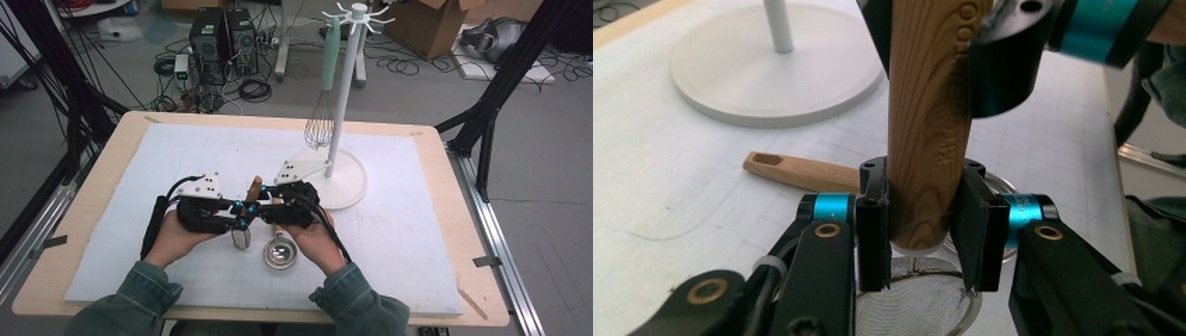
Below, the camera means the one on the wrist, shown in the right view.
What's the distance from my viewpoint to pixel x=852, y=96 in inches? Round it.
approx. 11in
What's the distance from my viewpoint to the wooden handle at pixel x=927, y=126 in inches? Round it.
approx. 3in
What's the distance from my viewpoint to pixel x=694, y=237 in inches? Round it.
approx. 8in
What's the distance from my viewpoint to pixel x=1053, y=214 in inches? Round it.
approx. 3in
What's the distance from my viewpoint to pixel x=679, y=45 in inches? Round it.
approx. 12in
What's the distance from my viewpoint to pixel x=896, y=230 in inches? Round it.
approx. 4in
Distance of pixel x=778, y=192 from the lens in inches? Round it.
approx. 9in
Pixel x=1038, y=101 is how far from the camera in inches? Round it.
approx. 12in
